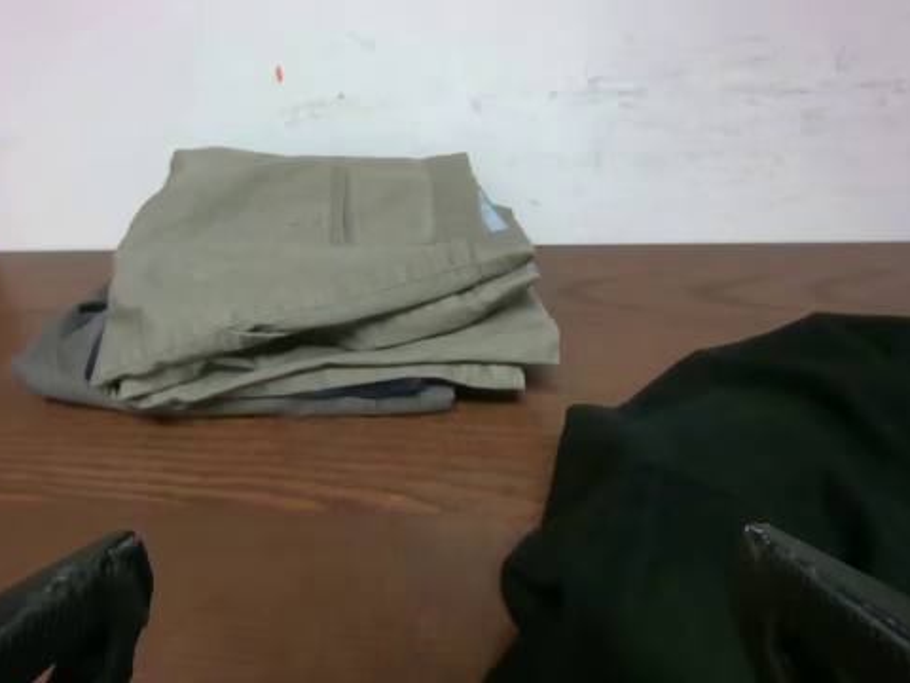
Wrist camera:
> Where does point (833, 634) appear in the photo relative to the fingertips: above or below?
below
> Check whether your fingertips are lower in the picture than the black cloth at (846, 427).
yes
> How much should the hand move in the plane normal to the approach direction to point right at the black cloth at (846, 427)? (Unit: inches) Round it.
8in right and 4in down
